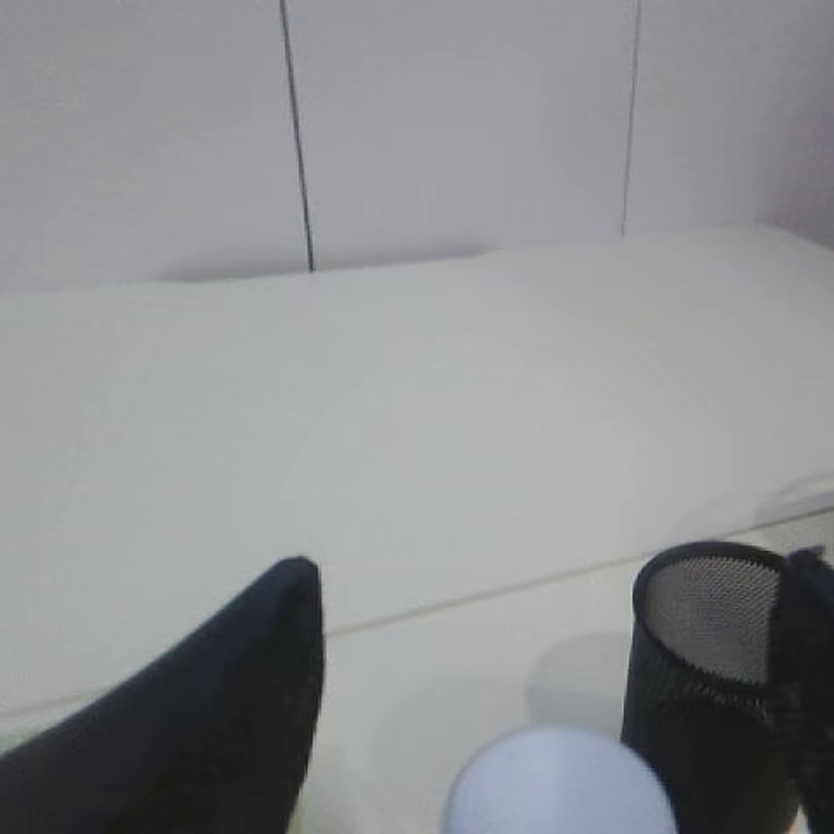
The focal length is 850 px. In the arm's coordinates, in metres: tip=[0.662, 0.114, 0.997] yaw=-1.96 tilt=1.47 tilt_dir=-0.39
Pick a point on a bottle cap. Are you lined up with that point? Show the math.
Bottle cap: pixel (555, 800)
Where the gripper would land, going straight down: (529, 807)
Error right in the image ≈ 0.005 m
Error up in the image ≈ 0.002 m
Image right, in the arm's axes = (cos(yaw), sin(yaw)) = (cos(-1.96), sin(-1.96)) = (-0.379, -0.925)
Image up, in the arm's axes = (-sin(yaw), cos(yaw)) = (0.925, -0.379)
Move = error right × image right + error up × image up = 0.005 × (-0.379, -0.925) + 0.002 × (0.925, -0.379) = (0.000, -0.005) m
New position = tip + move = (0.662, 0.114) + (0.000, -0.005) = (0.662, 0.109) m
Distance to move = √(0.000² + (-0.005)²) = 0.005 m
Lined up (within 0.02 m)? 0.005 < 0.02, so yes
